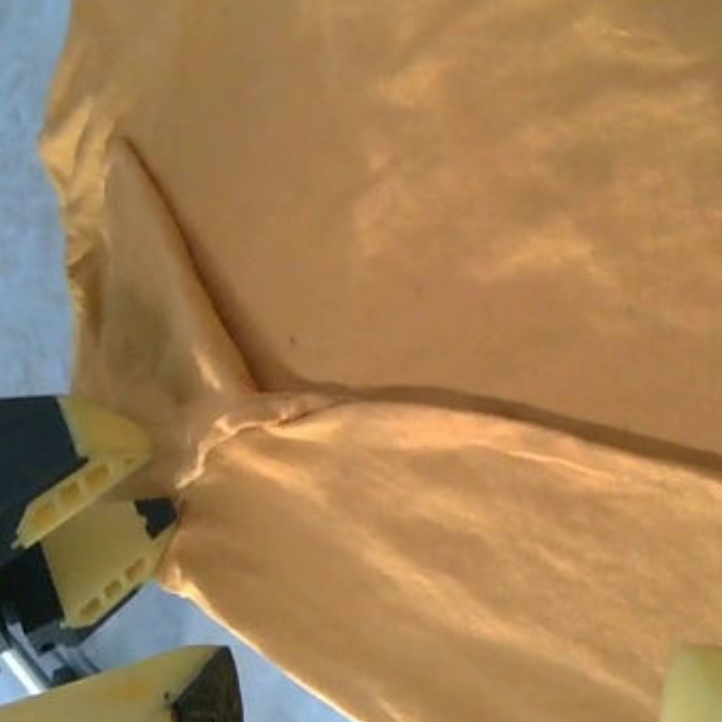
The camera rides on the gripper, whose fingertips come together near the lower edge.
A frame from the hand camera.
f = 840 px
Alignment to the orange cloth at (575,178), two components please: lateral and vertical. I need it in cm.
right by 3.3 cm, up by 2.4 cm
How far forward along the approach axis does the orange cloth at (575,178) sit relative to the gripper's fingertips? I need it in cm.
14.3 cm
